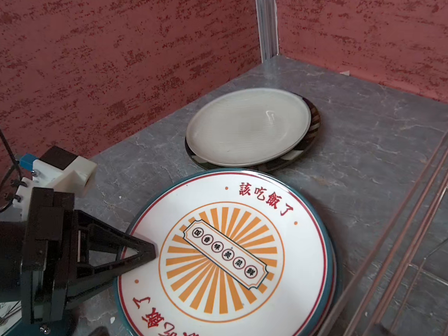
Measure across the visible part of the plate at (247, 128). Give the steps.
True size ≈ 20.3 cm
Edges: (187, 142), (309, 112)
Size in pixels = √((309 - 187)² + (142 - 112)²) = 126 px
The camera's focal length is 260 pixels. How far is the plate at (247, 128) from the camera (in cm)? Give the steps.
Distance from the camera = focal length · true size / size in pixels = 260 · 20.3 / 126 = 41.9 cm
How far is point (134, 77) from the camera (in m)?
0.55
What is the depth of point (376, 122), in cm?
41.6
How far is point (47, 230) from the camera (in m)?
0.18
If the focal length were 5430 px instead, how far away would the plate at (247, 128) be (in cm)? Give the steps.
Distance from the camera = focal length · true size / size in pixels = 5430 · 20.3 / 126 = 874.8 cm
